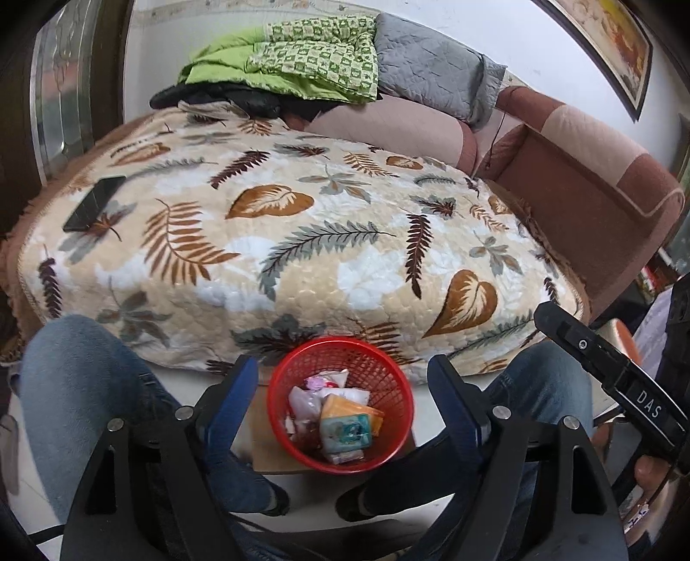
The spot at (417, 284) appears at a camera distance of 39.5 cm.
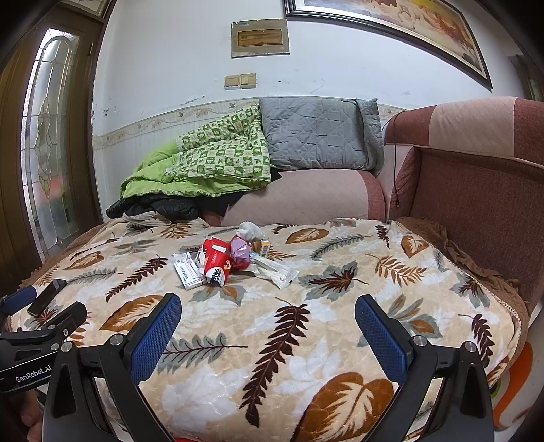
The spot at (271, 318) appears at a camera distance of 33.4 cm.
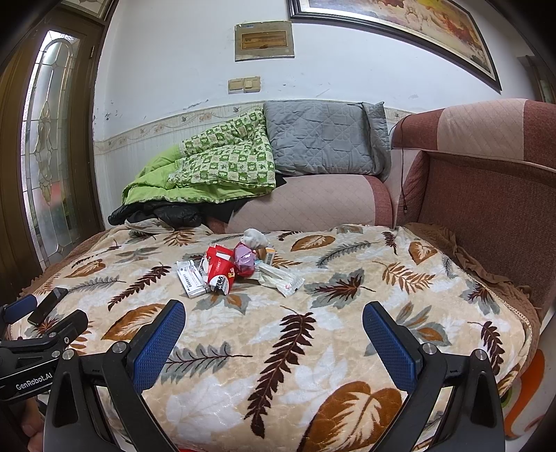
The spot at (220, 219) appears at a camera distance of 84.8 cm.
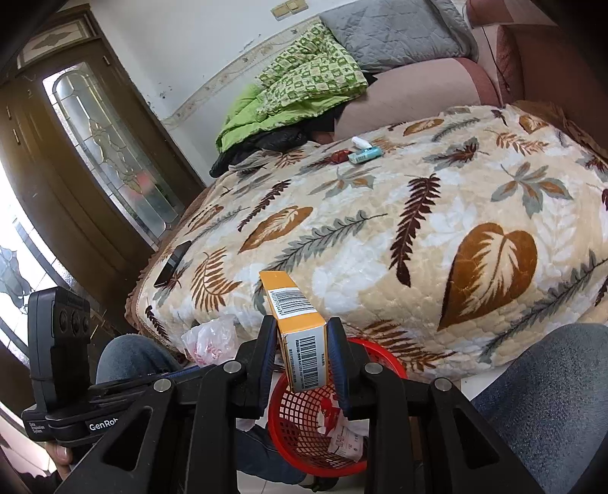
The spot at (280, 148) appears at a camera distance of 82.6 cm.
